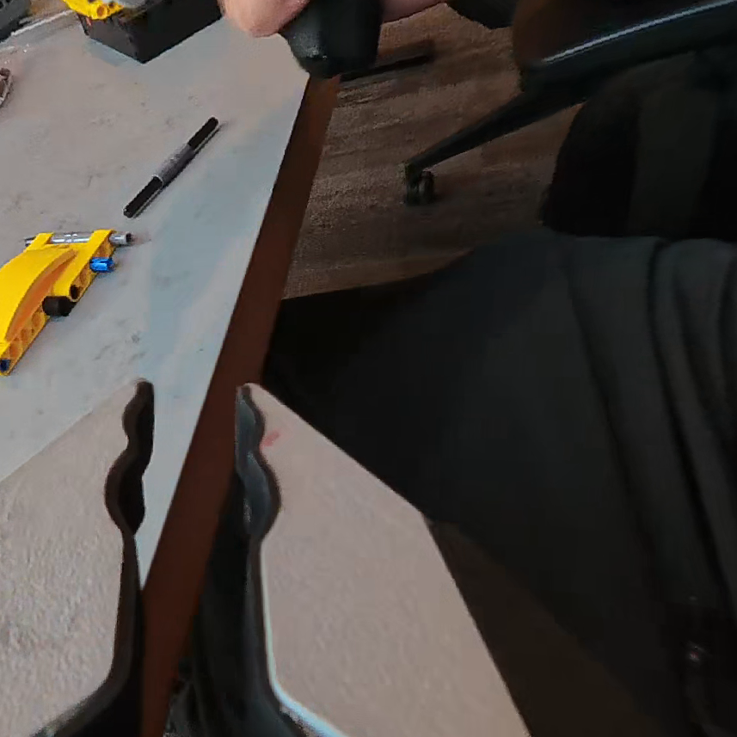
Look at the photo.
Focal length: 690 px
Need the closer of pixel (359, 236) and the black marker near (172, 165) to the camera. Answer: Closer: the black marker near (172, 165)
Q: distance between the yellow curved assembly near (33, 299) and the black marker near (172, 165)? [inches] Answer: Estimated: 3.7 inches.
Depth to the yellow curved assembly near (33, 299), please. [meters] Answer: 0.242 meters.
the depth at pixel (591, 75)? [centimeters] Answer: That's 32.1 centimeters.
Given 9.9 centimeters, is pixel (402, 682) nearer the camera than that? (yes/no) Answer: yes
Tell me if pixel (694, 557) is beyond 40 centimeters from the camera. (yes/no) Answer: no
